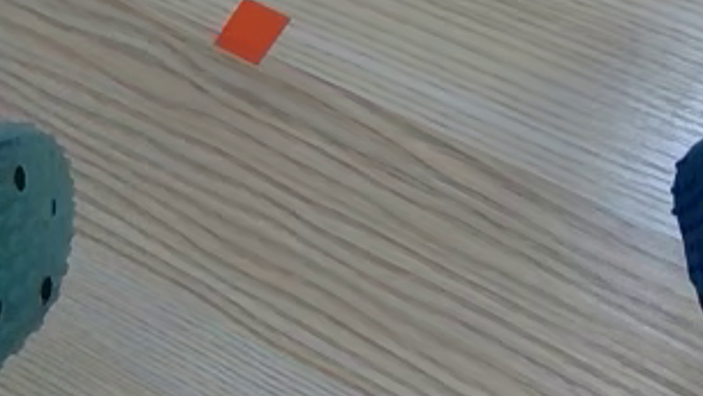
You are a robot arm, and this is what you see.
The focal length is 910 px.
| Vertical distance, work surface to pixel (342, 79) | 0.0 cm |
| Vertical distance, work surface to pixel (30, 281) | 17.3 cm |
